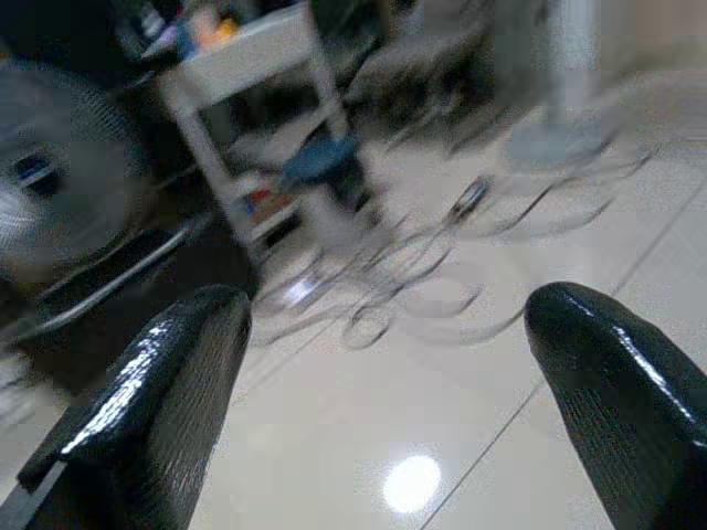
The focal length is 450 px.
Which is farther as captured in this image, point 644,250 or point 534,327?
point 644,250

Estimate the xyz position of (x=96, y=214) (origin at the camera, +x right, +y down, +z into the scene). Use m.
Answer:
(-0.613, -0.119, 1.061)

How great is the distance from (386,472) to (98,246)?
841 mm

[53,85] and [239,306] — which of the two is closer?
[239,306]

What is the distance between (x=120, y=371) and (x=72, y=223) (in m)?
1.143

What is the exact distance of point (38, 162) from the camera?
3.264 feet

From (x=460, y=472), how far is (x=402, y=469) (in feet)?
0.355

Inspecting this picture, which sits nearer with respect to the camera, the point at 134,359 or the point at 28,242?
the point at 134,359

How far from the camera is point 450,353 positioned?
103.4cm

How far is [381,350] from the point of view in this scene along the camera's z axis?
1109 millimetres

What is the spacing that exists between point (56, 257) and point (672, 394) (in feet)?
3.983

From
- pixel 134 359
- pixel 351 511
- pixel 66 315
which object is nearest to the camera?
pixel 134 359

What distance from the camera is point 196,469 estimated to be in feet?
0.251

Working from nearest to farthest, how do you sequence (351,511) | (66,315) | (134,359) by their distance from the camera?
(134,359) → (351,511) → (66,315)

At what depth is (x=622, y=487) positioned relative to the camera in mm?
73

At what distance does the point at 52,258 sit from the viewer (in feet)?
3.362

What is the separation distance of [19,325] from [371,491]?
0.940 meters

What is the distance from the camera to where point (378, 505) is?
832 mm

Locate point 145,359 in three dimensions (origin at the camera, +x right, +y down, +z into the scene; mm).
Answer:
(-31, 14, 67)

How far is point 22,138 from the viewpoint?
0.982 m

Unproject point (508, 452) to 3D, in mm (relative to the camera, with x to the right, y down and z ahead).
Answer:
(278, 345, 836)

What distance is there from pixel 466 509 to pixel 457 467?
0.075 meters

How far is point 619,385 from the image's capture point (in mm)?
71
